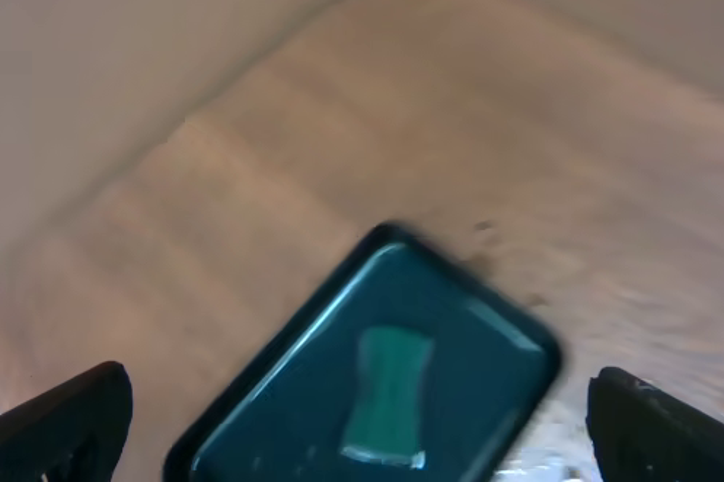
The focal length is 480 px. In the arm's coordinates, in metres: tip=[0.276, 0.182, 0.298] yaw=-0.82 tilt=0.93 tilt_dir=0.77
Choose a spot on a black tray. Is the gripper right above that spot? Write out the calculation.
Black tray: at (286, 409)
Where the gripper would land: (369, 444)
Error right in the picture ≈ -0.066 m
Error up in the picture ≈ 0.025 m
Picture right, in the arm's axes = (cos(yaw), sin(yaw)) = (cos(-0.82), sin(-0.82)) = (0.682, -0.731)
Picture up, in the arm's axes = (-sin(yaw), cos(yaw)) = (0.731, 0.682)
Move = error right · picture right + error up · picture up = -0.066 · (0.682, -0.731) + 0.025 · (0.731, 0.682) = (-0.027, 0.065) m
Target = tip + move = (0.276, 0.182) + (-0.027, 0.065) = (0.249, 0.247) m
Length of the move = √((-0.027)² + 0.065²) = 0.070 m
Lined up (within 0.02 m)? 0.070 ≥ 0.02, so no
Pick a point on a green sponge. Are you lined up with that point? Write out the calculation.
Green sponge: at (388, 392)
Where the gripper would land: (369, 444)
Error right in the picture ≈ 0.015 m
Error up in the picture ≈ 0.038 m
Picture right, in the arm's axes = (cos(yaw), sin(yaw)) = (cos(-0.82), sin(-0.82)) = (0.682, -0.731)
Picture up, in the arm's axes = (-sin(yaw), cos(yaw)) = (0.731, 0.682)
Move = error right · picture right + error up · picture up = 0.015 · (0.682, -0.731) + 0.038 · (0.731, 0.682) = (0.038, 0.015) m
Target = tip + move = (0.276, 0.182) + (0.038, 0.015) = (0.314, 0.197) m
Length of the move = √(0.038² + 0.015²) = 0.041 m
Lined up (within 0.02 m)? 0.041 ≥ 0.02, so no
